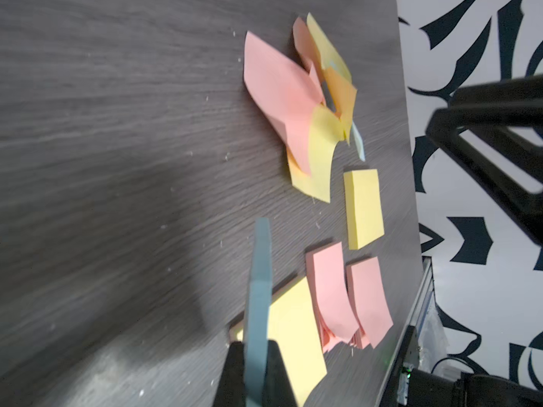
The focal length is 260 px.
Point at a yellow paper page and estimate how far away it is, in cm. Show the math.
Pixel: (365, 227)
Opposite edges: (361, 170), (366, 244)
Span in pixels = √((366 - 361)² + (244 - 170)²) = 74 px
True span ≈ 7.7 cm
Depth = focal length × true span / span in pixels = 260 × 7.7 / 74 = 27.1 cm
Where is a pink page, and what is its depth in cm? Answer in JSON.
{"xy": [368, 301], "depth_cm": 28.1}
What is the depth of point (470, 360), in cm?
59.5
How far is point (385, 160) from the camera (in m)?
0.373
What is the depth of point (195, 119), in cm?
13.4
